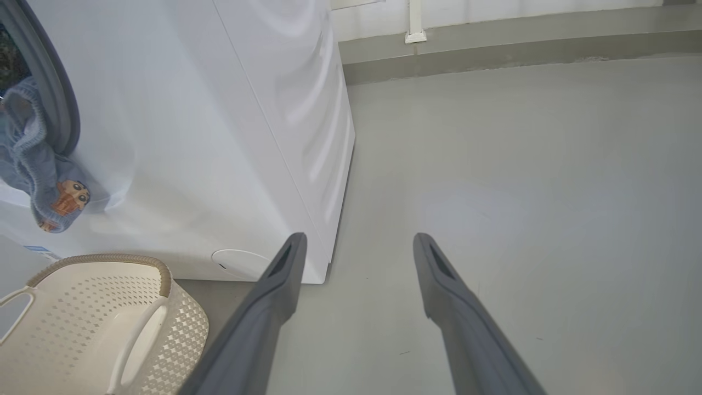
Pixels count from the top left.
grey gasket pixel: <60, 110>
